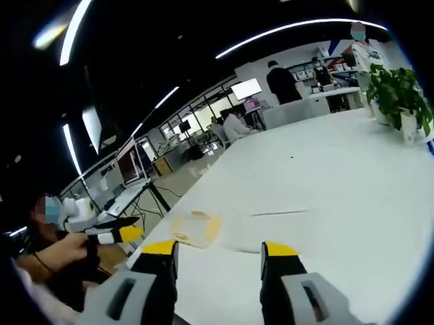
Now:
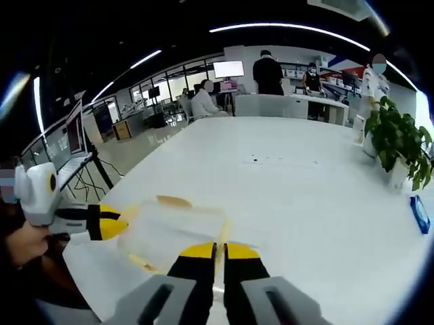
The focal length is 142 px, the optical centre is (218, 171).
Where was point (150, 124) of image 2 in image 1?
[188, 157]
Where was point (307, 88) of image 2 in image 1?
[318, 84]
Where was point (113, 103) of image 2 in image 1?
[147, 142]
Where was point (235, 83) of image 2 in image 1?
[257, 100]
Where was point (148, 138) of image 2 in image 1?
[189, 170]
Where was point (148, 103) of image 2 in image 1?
[181, 138]
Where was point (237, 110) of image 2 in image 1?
[267, 125]
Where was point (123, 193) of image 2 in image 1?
[187, 206]
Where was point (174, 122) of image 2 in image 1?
[211, 151]
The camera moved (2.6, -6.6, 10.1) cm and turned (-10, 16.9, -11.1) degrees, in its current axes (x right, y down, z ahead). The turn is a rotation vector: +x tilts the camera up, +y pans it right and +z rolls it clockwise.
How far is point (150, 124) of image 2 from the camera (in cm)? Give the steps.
Match in image 1: (188, 157)
Lens distortion: too large to triangulate
Estimated depth ≈ 385.7 cm
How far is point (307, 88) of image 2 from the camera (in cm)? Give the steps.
Match in image 1: (318, 84)
Lens distortion: too large to triangulate
Estimated depth ≈ 252.7 cm
